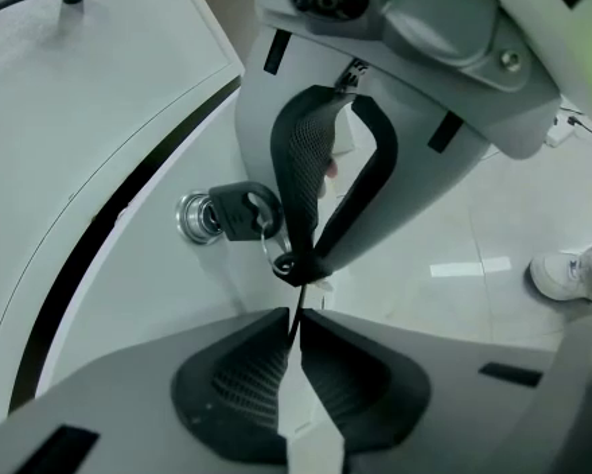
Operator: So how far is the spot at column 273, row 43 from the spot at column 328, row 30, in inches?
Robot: 1.2in.
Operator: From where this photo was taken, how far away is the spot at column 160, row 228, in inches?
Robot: 2.6in.
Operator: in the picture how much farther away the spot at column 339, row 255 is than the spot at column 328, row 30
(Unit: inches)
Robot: 2.5in.
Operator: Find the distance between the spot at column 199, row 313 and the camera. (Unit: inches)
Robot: 3.2in.
